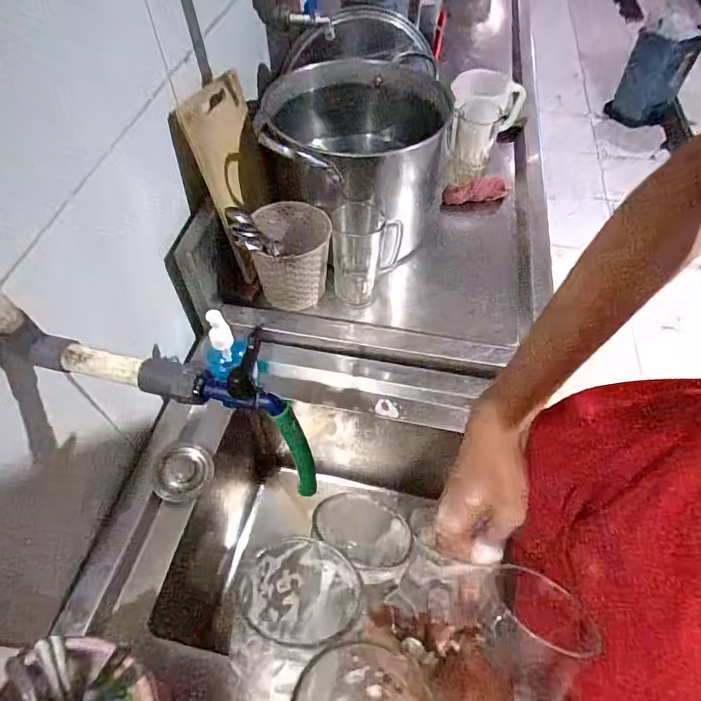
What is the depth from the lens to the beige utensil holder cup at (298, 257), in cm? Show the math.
Opposite edges: (291, 201), (291, 311)
Real size across the line of sight ≈ 19.3 cm
Size in the image = 311 - 201 = 110 px
Focal length ≈ 470 px
Distance from the camera = focal length × real size / size in the image = 470 × 19.3 / 110 = 82.5 cm
